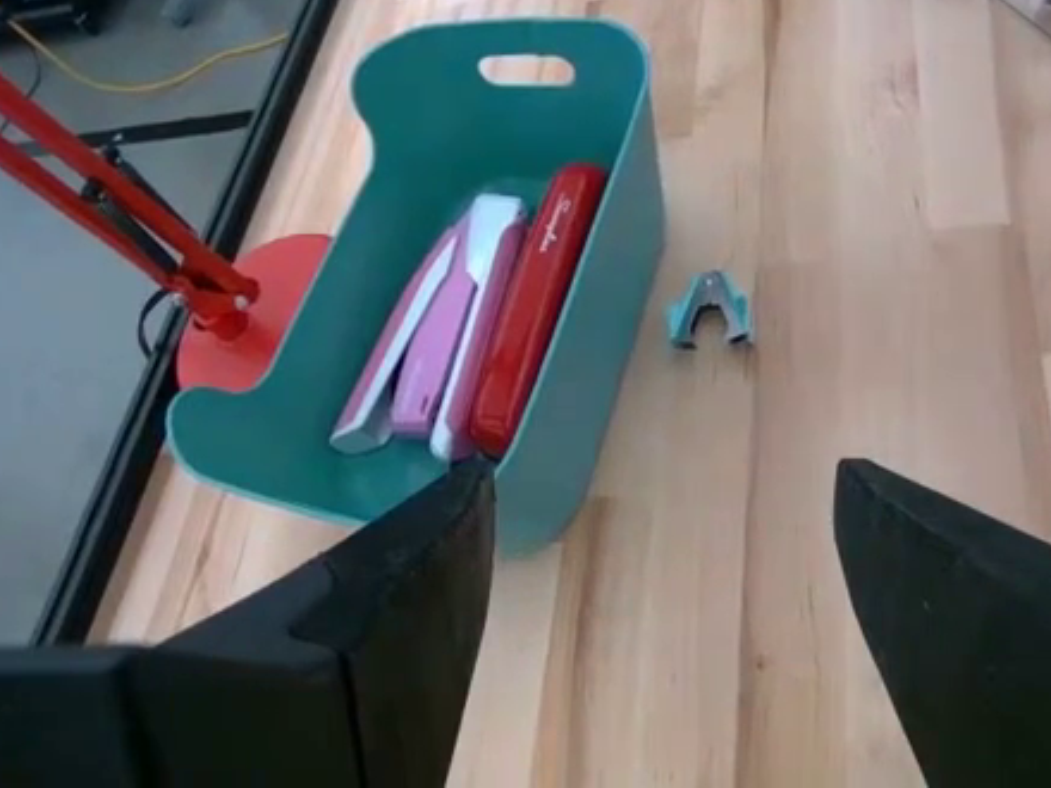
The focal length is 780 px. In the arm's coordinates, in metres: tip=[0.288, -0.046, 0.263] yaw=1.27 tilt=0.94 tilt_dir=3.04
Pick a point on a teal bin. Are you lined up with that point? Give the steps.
Teal bin: at (476, 134)
Spot straight below the gripper: (792, 738)
Error right in the picture ~ -0.145 m
Error up in the picture ~ 0.336 m
Picture right, in the arm's axes = (cos(yaw), sin(yaw)) = (cos(1.27), sin(1.27)) = (0.296, 0.955)
Picture up, in the arm's axes = (-sin(yaw), cos(yaw)) = (-0.955, 0.296)
Move = error right * picture right + error up * picture up = -0.145 * (0.296, 0.955) + 0.336 * (-0.955, 0.296) = (-0.364, -0.039) m
Target = tip + move = (0.288, -0.046) + (-0.364, -0.039) = (-0.076, -0.085) m
Length of the move = sqrt((-0.364)**2 + (-0.039)**2) = 0.366 m
Lined up (within 0.02 m)? 0.366 >= 0.02, so no
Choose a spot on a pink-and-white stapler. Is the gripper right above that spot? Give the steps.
Pink-and-white stapler: at (433, 342)
Spot straight below the gripper: (792, 738)
Error right in the picture ~ -0.170 m
Error up in the picture ~ 0.203 m
Picture right, in the arm's axes = (cos(yaw), sin(yaw)) = (cos(1.27), sin(1.27)) = (0.296, 0.955)
Picture up, in the arm's axes = (-sin(yaw), cos(yaw)) = (-0.955, 0.296)
Move = error right * picture right + error up * picture up = -0.170 * (0.296, 0.955) + 0.203 * (-0.955, 0.296) = (-0.244, -0.102) m
Target = tip + move = (0.288, -0.046) + (-0.244, -0.102) = (0.044, -0.148) m
Length of the move = sqrt((-0.244)**2 + (-0.102)**2) = 0.264 m
Lined up (within 0.02 m)? 0.264 >= 0.02, so no
